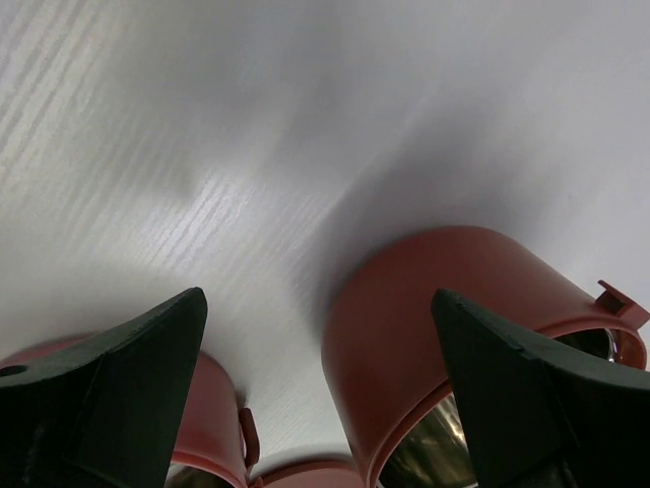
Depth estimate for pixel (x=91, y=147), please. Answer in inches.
about 6.0 inches
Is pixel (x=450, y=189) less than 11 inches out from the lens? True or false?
true
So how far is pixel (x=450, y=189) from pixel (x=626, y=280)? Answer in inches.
about 8.3 inches
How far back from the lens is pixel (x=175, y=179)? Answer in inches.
about 6.6 inches
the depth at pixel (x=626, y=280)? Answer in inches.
about 12.5 inches
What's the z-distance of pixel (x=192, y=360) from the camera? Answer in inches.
about 5.2 inches
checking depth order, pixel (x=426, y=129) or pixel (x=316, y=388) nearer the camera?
pixel (x=426, y=129)
